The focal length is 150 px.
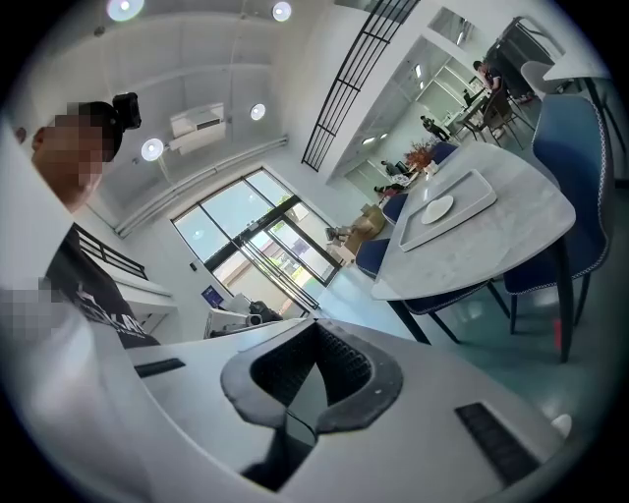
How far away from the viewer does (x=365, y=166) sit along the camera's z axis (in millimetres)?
6054

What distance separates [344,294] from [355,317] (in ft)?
2.923

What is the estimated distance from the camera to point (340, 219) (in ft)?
16.152

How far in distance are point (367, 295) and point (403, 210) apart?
2.072 m

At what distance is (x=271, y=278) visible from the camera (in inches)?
146.57

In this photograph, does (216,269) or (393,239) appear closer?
(393,239)

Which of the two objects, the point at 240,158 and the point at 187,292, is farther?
the point at 240,158

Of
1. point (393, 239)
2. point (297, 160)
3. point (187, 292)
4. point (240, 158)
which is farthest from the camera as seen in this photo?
point (297, 160)

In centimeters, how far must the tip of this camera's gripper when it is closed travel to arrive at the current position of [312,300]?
394.3

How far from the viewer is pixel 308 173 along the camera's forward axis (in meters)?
5.272

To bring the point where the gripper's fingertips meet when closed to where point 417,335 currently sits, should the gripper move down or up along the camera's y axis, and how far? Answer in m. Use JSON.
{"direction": "down", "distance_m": 0.342}

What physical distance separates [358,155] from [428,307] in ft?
21.516

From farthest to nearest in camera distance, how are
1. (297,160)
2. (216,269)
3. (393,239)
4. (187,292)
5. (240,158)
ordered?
1. (297,160)
2. (240,158)
3. (216,269)
4. (187,292)
5. (393,239)

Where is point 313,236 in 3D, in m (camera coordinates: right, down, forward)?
(-0.115, -0.338, 4.646)

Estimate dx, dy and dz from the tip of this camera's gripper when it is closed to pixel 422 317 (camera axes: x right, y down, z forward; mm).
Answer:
(1049, 649, 1095)

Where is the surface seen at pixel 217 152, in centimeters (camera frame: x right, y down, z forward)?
(-320.9, -305.8, 379.7)

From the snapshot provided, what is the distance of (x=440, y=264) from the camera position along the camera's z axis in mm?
336

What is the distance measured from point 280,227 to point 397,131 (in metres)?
5.640

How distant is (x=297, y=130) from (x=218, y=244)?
181.53 inches

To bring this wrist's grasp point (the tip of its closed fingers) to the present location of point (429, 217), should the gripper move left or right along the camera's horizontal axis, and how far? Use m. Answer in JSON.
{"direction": "right", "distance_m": 0.467}

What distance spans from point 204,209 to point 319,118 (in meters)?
4.469

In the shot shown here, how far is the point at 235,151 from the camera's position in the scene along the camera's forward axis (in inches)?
161.20

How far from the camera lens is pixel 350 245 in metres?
3.859

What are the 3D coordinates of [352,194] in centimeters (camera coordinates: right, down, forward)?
(141.0, -209.7, 559.0)

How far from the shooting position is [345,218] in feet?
16.397

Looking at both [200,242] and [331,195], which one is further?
[331,195]

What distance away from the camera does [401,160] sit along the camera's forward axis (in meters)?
5.062
